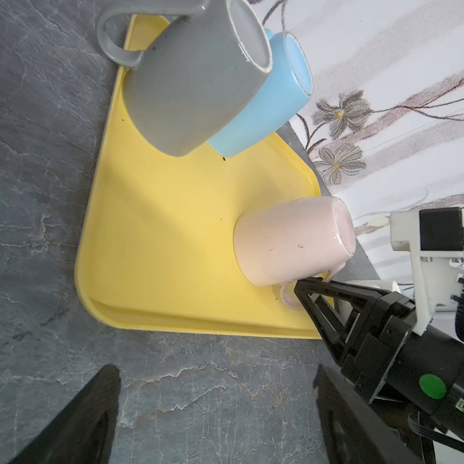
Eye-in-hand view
If I tell someone standing where the camera is to look right of the blue mug @ column 282, row 95 to find the grey mug @ column 192, row 81, is that correct advice?
no
Is it false that the smooth yellow tray @ column 159, row 276 sits left of the photo's centre?
no
Which would survive longer if the image were gradually cropped from the left: the grey mug @ column 192, row 81 or the blue mug @ column 282, row 95?
the blue mug
